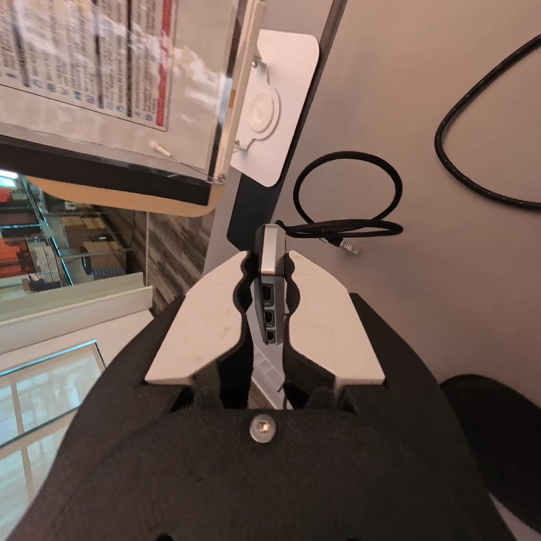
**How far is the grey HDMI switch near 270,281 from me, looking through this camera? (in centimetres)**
12.3

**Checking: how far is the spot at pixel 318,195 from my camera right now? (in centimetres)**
38.3

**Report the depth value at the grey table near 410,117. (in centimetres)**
28.0

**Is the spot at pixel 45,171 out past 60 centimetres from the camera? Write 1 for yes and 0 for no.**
0

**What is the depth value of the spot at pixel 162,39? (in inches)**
9.2

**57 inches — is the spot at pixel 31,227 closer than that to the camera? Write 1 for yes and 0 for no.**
0

